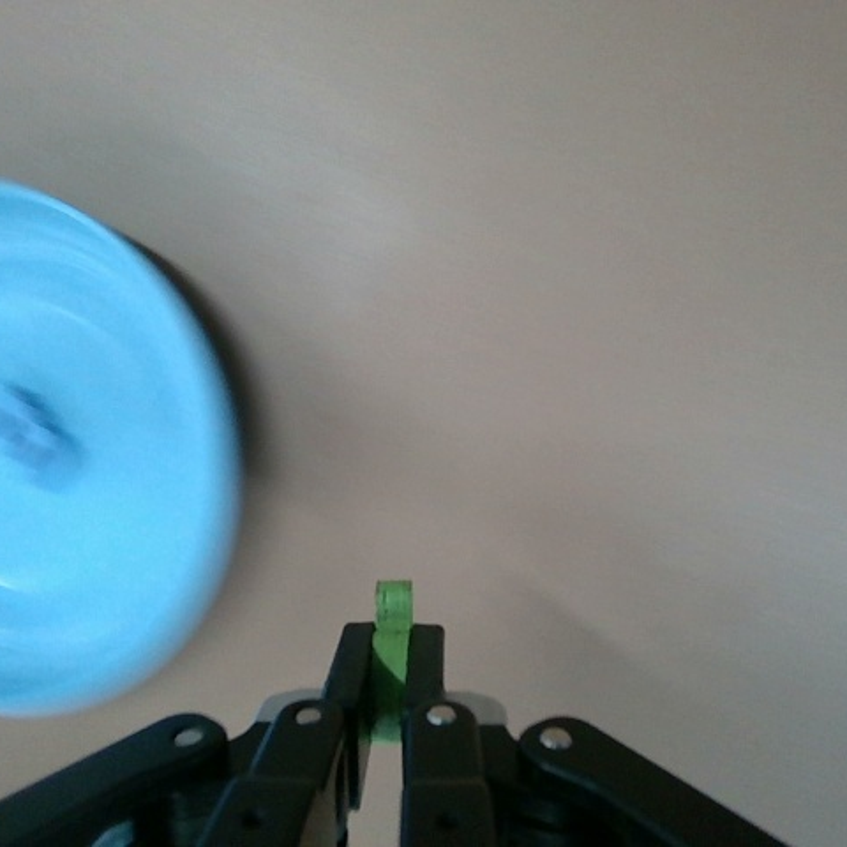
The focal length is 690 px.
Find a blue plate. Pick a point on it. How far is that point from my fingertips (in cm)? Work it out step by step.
Where the fingertips would meet: pixel (391, 689), depth ≈ 16.4 cm
Blue plate: pixel (53, 459), depth ≈ 26.9 cm
Forward = object depth − fingertip depth = 26.9 − 16.4 = 10.5 cm
Right of the fingertips ≈ -14.0 cm
Down from the fingertips ≈ -5.1 cm
Straight-line distance = √(forward² + right² + down²) = √(10.5² + (-14.0)² + (-5.1)²) = 18.2 cm
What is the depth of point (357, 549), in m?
0.261
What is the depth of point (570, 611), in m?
0.253
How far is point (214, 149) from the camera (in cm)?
25.4
